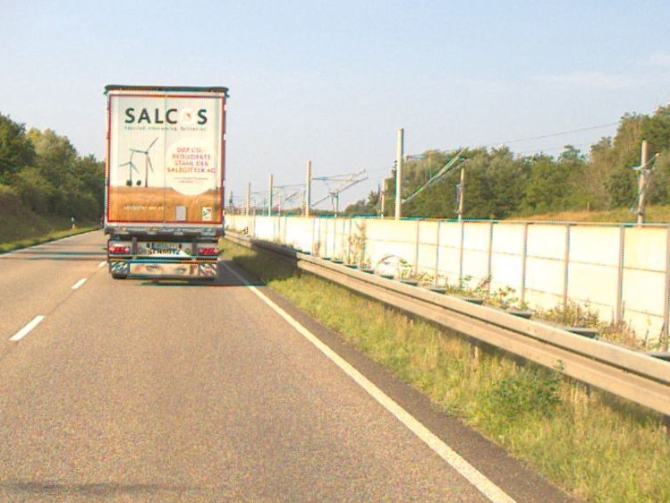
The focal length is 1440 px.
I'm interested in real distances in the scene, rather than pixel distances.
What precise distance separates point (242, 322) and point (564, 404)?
9.40m

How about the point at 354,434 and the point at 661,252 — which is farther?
the point at 661,252

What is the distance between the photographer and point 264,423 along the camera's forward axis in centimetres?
1053

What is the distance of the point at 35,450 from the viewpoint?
916 cm

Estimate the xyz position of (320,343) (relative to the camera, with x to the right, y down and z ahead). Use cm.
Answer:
(-17, 102, 1698)

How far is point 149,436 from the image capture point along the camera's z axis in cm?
975

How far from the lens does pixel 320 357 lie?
602 inches

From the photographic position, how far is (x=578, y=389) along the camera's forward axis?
11.4 m

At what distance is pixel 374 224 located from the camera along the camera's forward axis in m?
71.5

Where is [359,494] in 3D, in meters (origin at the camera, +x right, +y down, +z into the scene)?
(0.13, 1.26, 7.98)

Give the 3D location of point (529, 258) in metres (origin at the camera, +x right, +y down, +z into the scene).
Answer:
(6.25, 0.19, 47.65)

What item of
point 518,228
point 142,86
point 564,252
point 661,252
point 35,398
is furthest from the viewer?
point 518,228

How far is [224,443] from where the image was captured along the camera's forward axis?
9565 millimetres

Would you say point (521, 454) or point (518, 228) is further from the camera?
point (518, 228)

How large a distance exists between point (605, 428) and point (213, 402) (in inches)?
130

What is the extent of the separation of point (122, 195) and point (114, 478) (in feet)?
71.0

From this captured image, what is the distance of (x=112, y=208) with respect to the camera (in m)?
29.3

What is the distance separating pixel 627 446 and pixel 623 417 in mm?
1675

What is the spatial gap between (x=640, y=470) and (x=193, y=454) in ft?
8.88

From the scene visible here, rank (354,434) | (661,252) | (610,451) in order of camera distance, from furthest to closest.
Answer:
1. (661,252)
2. (354,434)
3. (610,451)

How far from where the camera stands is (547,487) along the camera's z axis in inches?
327

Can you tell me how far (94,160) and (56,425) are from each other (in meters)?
19.7

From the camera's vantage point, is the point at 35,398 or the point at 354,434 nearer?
the point at 354,434
